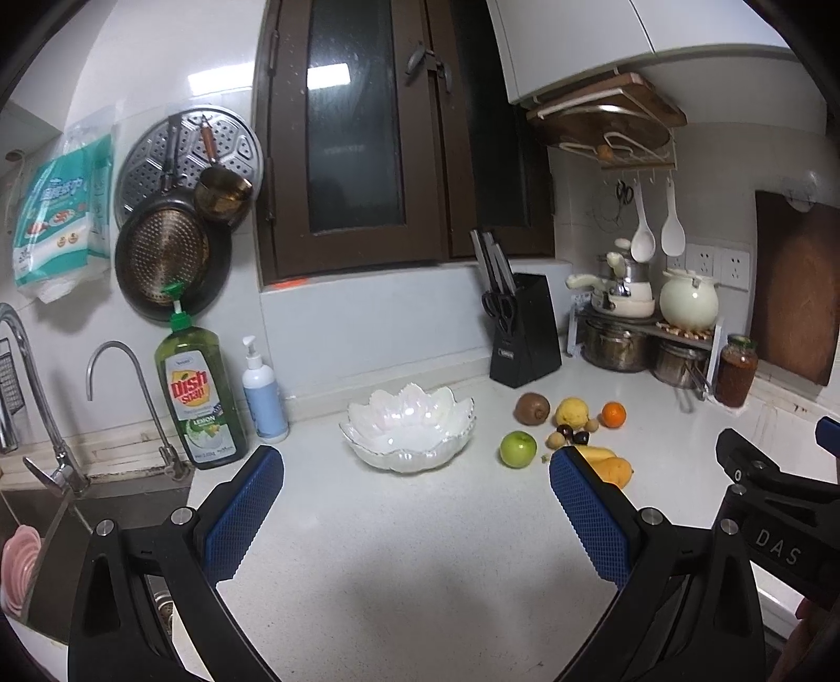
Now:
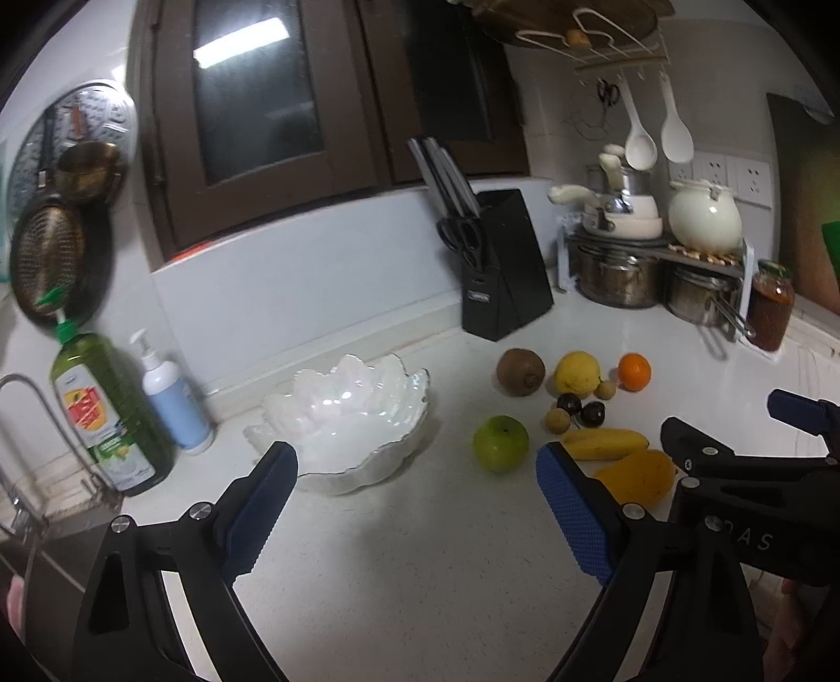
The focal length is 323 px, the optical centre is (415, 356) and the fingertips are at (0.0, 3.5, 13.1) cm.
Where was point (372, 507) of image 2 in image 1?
[428, 485]
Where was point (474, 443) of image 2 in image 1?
[501, 447]
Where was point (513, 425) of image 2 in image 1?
[529, 438]
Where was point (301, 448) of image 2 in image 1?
[373, 443]
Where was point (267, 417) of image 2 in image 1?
[351, 419]
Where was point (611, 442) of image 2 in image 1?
[593, 454]
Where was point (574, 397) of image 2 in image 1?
[568, 427]
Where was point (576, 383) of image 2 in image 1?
[570, 418]
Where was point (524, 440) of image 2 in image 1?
[534, 449]
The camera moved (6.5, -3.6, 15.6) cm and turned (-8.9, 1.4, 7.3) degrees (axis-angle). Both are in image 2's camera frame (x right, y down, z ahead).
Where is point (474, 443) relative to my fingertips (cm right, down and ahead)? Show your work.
In image 1: (501, 447)
Lens distortion: small
Corrected for the turn = (501, 447) rotated by (8.9, -1.4, -7.3) degrees = (498, 384)
Parallax in y = 384 − 443 = -59 px
Pixels from centre = 384 − 356 = 28 px
Depth = (focal length × move down − pixels from centre × move ahead) ÷ parallax = (323 × (-3.6) − 28 × 15.6) ÷ (-59) = (-1162.8 − 436.8) ÷ (-59) = -1599.6 ÷ (-59) = 27.1 cm
Right of the camera ≈ 5.1 cm
Down from the camera ≈ 7.5 cm
Offset = (right, down, depth) − fingertips = (5.1, 7.5, 27.1) − (0.0, 3.5, 13.1) = (5.1, 4.0, 14.0) cm
Between the fingers? no
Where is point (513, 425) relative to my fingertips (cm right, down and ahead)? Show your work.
In image 1: (529, 438)
Lens distortion: small
Corrected for the turn = (529, 438) rotated by (8.9, -1.4, -7.3) degrees = (524, 372)
Parallax in y = 372 − 425 = -53 px
Pixels from centre = 372 − 356 = 16 px
Depth = (focal length × move down − pixels from centre × move ahead) ÷ parallax = (323 × (-3.6) − 16 × 15.6) ÷ (-53) = (-1162.8 − 249.6) ÷ (-53) = -1412.4 ÷ (-53) = 26.6 cm
Right of the camera ≈ 8.5 cm
Down from the camera ≈ 6.0 cm
Offset = (right, down, depth) − fingertips = (8.5, 6.0, 26.6) − (0.0, 3.5, 13.1) = (8.5, 2.5, 13.5) cm
Between the fingers? no
